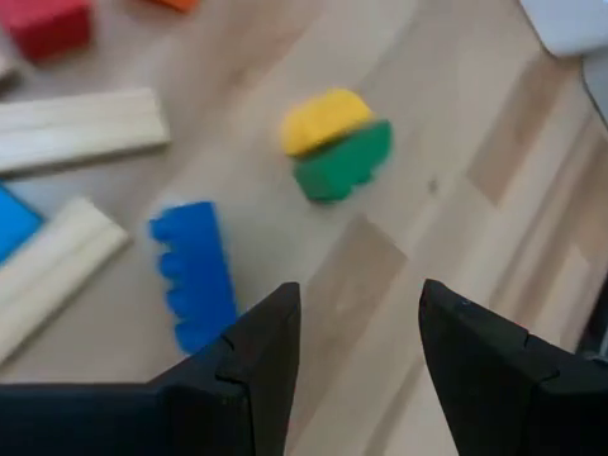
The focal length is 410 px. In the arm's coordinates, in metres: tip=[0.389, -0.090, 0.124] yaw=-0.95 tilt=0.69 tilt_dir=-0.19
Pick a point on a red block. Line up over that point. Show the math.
Red block: pixel (47, 24)
Where the gripper would land: (228, 290)
Gap right in the picture ≈ -0.080 m
Gap up in the picture ≈ 0.098 m
Picture right, in the arm's axes = (cos(yaw), sin(yaw)) = (cos(-0.95), sin(-0.95)) = (0.582, -0.813)
Picture up, in the arm's axes = (-sin(yaw), cos(yaw)) = (0.813, 0.582)
Move = gap right × picture right + gap up × picture up = -0.080 × (0.582, -0.813) + 0.098 × (0.813, 0.582) = (0.033, 0.122) m
Target = tip + move = (0.389, -0.090) + (0.033, 0.122) = (0.422, 0.032) m
Distance to move = √(0.033² + 0.122²) = 0.126 m
Lined up already (within 0.02 m)? 0.126 ≥ 0.02, so no
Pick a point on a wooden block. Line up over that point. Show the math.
Wooden block: pixel (17, 137)
Where the gripper would land: (228, 290)
Gap right in the picture ≈ -0.089 m
Gap up in the picture ≈ 0.058 m
Picture right, in the arm's axes = (cos(yaw), sin(yaw)) = (cos(-0.95), sin(-0.95)) = (0.582, -0.813)
Picture up, in the arm's axes = (-sin(yaw), cos(yaw)) = (0.813, 0.582)
Move = gap right × picture right + gap up × picture up = -0.089 × (0.582, -0.813) + 0.058 × (0.813, 0.582) = (-0.005, 0.106) m
Target = tip + move = (0.389, -0.090) + (-0.005, 0.106) = (0.384, 0.016) m
Distance to move = √((-0.005)² + 0.106²) = 0.106 m
Lined up already (within 0.02 m)? 0.106 ≥ 0.02, so no
